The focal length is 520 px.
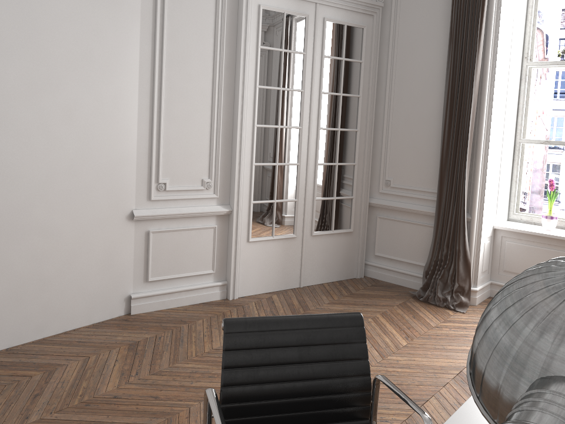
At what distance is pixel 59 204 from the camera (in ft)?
11.6

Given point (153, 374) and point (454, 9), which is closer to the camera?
point (153, 374)

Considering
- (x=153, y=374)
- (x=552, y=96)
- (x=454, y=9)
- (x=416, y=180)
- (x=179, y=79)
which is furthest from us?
(x=552, y=96)

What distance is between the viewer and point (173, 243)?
423 cm

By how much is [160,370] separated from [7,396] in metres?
0.83

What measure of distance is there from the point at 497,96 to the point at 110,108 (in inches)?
129

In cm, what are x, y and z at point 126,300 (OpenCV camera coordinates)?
(-121, 68, 408)

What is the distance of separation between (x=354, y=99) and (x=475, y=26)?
125 centimetres

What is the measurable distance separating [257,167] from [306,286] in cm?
129

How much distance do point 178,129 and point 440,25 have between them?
8.56 feet

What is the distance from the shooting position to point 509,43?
4.63 meters

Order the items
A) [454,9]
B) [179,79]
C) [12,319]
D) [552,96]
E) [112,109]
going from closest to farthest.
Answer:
1. [12,319]
2. [112,109]
3. [179,79]
4. [454,9]
5. [552,96]

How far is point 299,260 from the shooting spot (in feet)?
16.2

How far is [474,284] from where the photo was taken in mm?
4772

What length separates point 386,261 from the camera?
17.5ft

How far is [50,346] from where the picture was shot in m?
3.50

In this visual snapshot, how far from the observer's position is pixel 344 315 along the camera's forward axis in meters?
1.76

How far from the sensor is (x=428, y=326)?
422 cm

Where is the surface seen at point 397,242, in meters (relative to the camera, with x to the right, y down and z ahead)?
(1.14, 0.30, 5.23)

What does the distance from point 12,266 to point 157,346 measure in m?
1.07

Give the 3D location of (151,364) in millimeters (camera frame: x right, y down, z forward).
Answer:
(-813, 947, 3322)

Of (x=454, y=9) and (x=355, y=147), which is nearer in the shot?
(x=454, y=9)
